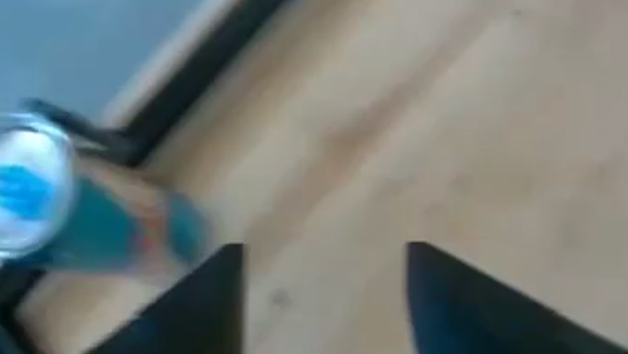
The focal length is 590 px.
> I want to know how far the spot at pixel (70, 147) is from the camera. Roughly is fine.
Approximately 21 centimetres.
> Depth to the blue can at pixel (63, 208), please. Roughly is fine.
20 centimetres.
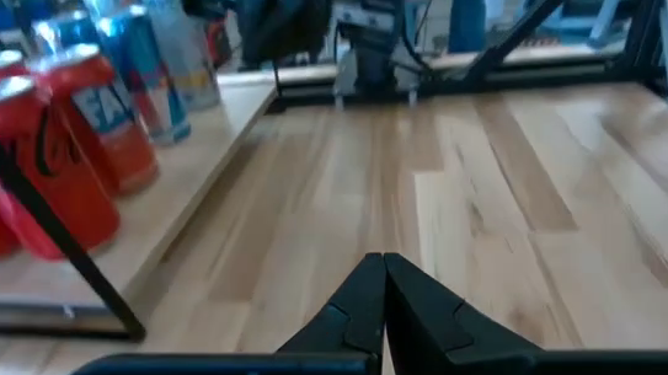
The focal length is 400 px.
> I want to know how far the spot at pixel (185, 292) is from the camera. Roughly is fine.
Approximately 33 centimetres.
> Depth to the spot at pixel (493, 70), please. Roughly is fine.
59 centimetres.
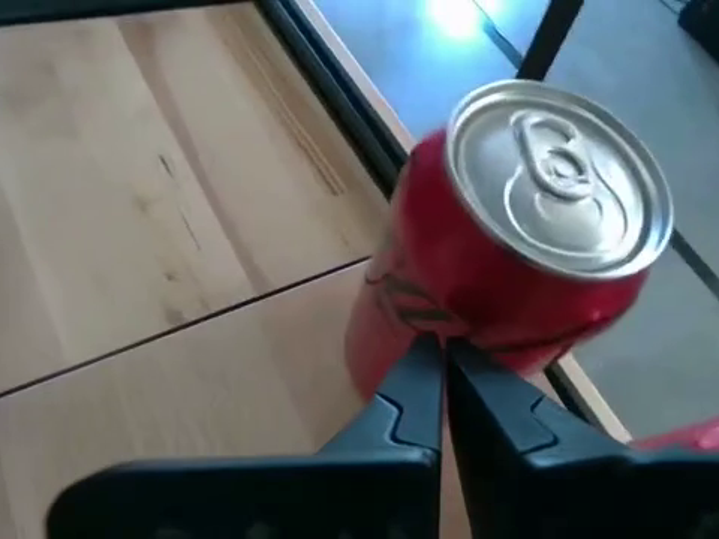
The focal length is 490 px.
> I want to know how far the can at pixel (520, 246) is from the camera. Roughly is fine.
Approximately 9 centimetres.
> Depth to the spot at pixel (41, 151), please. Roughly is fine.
28 centimetres.
